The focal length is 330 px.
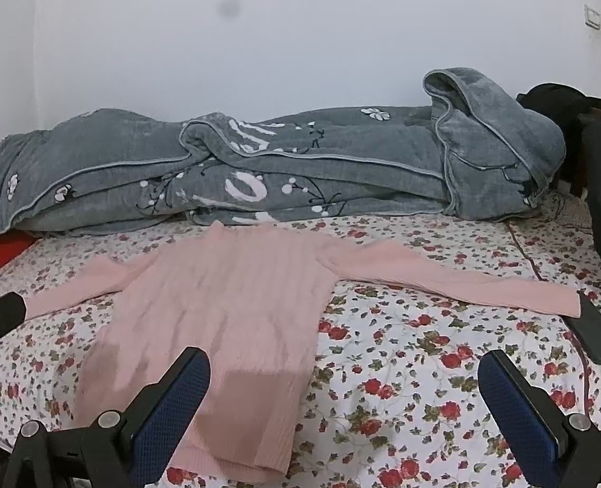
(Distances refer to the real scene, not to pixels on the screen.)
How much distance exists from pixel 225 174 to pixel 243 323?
0.413m

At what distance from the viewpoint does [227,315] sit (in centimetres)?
44.4

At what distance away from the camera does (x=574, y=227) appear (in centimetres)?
56.4

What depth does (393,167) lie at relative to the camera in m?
0.675

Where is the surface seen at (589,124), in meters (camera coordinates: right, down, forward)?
(0.483, -0.218, 0.366)

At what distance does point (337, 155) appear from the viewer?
0.694 m

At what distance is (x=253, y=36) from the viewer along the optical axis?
0.867m

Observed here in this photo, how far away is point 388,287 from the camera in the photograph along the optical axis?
463 mm

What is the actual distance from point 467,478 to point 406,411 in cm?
9.8

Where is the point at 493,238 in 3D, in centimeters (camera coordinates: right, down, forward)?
(39.4, -1.6, 58.7)

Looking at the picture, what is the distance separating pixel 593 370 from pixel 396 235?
1.464 feet

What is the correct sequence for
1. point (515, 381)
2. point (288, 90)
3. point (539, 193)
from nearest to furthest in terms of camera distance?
point (515, 381)
point (539, 193)
point (288, 90)

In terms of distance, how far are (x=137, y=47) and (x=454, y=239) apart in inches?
45.28

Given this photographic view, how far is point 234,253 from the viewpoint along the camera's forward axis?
623mm

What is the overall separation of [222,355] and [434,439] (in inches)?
10.06

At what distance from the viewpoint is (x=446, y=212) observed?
69.3cm

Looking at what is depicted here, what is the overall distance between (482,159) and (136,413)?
2.427 feet

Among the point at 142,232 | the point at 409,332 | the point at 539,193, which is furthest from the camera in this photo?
the point at 142,232

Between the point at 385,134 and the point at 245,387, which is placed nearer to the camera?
the point at 245,387

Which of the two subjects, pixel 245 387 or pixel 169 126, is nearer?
pixel 245 387

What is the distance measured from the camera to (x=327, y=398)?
12.11 inches

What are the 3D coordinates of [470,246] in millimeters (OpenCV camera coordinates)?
(322, 3, 566)
